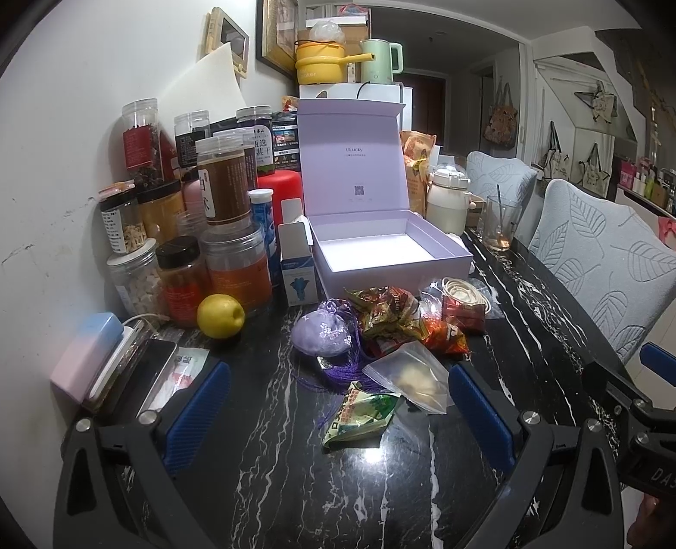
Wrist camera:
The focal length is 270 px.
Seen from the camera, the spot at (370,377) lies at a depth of 9.2in.
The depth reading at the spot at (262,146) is 14.5in.
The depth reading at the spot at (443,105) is 122.8in.
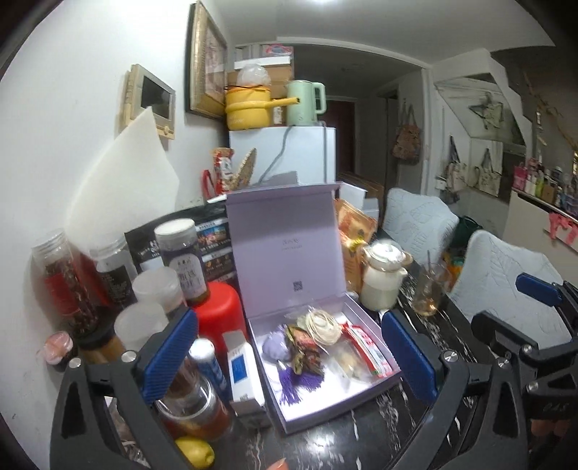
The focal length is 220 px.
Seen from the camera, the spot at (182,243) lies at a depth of 10.2in.
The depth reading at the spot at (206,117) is 31.6in.
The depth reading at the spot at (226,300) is 12.6in.
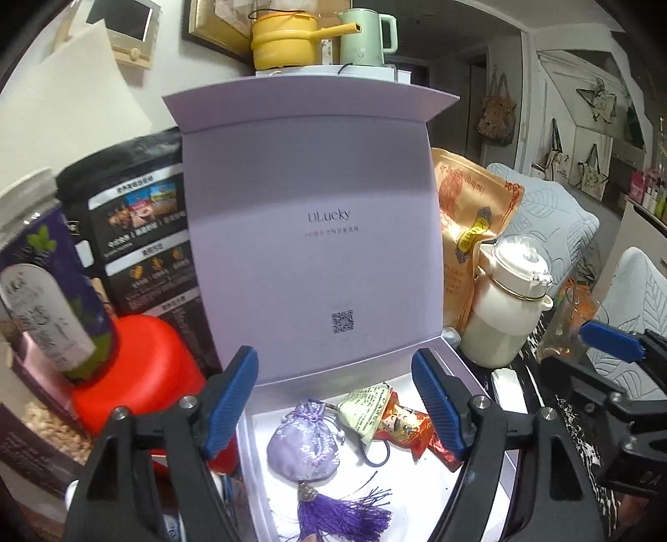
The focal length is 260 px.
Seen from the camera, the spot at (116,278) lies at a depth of 5.6in.
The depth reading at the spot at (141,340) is 5.0in.
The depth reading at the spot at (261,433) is 8.5in.
